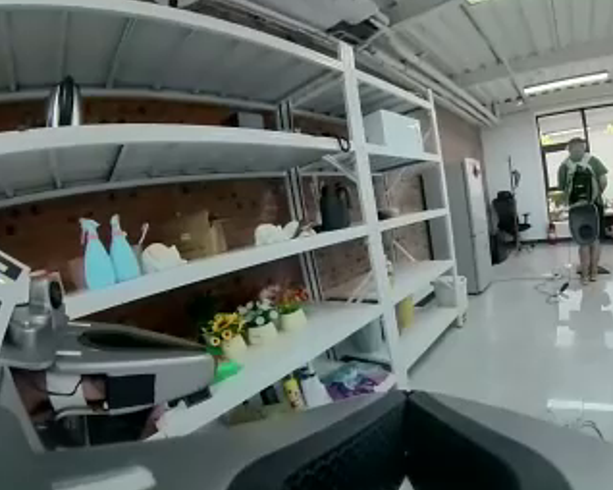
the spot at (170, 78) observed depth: 1.3 m
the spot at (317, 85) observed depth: 1.6 m
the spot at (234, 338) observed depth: 1.2 m
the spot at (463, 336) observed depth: 2.0 m
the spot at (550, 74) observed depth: 3.0 m
